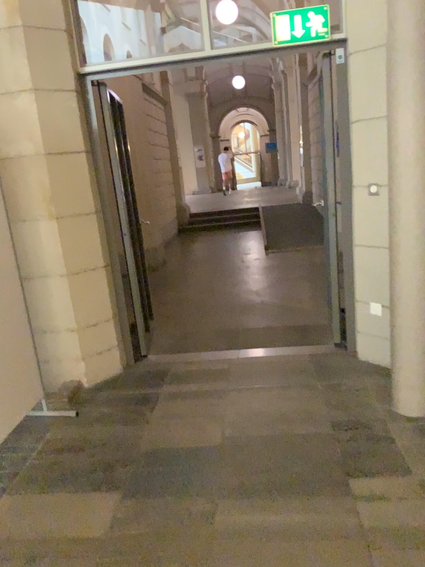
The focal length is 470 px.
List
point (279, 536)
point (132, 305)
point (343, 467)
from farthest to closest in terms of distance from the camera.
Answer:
point (132, 305) > point (343, 467) > point (279, 536)

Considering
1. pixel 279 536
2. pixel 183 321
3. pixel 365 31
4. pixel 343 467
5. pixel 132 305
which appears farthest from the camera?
pixel 183 321

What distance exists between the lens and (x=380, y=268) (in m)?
2.88

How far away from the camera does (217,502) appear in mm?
2092

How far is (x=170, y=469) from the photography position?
2354mm

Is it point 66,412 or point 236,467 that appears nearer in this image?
point 236,467

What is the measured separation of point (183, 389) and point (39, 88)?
7.13ft

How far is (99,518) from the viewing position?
2.07 metres

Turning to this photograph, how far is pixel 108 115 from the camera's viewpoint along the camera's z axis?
358 cm

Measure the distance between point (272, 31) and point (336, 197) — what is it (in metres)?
1.19

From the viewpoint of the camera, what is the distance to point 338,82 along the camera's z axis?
10.5ft

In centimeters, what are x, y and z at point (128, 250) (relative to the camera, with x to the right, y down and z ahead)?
(-67, -25, 368)

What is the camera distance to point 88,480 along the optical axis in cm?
233

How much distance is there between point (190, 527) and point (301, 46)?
288 centimetres

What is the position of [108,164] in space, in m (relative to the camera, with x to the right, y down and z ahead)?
(-0.78, -0.87, 3.48)

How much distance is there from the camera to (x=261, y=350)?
3.80 meters

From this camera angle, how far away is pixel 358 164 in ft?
10.0

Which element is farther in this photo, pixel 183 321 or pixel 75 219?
pixel 183 321

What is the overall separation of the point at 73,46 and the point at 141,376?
2.35 metres

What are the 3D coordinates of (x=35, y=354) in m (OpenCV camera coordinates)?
(-1.24, 0.51, 3.27)

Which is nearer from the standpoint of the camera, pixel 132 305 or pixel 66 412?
pixel 66 412

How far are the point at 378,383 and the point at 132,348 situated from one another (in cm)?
187

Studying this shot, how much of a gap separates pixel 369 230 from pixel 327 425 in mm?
1234
